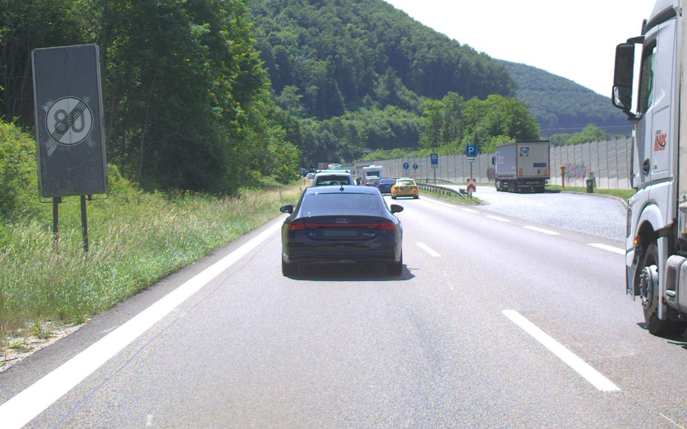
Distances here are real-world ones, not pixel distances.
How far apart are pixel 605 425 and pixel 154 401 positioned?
3.02 m

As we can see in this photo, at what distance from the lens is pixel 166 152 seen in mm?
65282

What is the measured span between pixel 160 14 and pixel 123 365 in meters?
54.5

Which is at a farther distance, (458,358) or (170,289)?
(170,289)

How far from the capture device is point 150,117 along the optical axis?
66239 mm

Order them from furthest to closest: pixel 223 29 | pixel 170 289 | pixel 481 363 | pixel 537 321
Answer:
1. pixel 223 29
2. pixel 170 289
3. pixel 537 321
4. pixel 481 363

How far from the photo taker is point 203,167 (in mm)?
65350

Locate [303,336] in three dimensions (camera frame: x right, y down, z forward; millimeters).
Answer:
(-384, 1154, 13509)

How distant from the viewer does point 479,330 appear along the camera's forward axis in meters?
14.4

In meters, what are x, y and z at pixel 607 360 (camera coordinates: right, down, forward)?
(2.22, 1.22, 12.01)

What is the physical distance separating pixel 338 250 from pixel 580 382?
400 inches

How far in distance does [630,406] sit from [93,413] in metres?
3.61

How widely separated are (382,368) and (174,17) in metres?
55.0

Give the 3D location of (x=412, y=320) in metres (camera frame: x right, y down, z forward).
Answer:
(0.73, 1.12, 15.20)

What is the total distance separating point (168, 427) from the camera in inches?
343

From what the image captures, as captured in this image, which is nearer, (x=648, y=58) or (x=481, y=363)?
(x=481, y=363)

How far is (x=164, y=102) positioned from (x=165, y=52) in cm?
260

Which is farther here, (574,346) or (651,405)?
(574,346)

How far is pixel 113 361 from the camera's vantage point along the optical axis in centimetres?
1176

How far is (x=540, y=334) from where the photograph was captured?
549 inches

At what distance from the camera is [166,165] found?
64487mm

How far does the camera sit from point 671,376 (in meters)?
11.2

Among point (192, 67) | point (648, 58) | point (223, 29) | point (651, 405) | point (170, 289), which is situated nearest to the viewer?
point (651, 405)
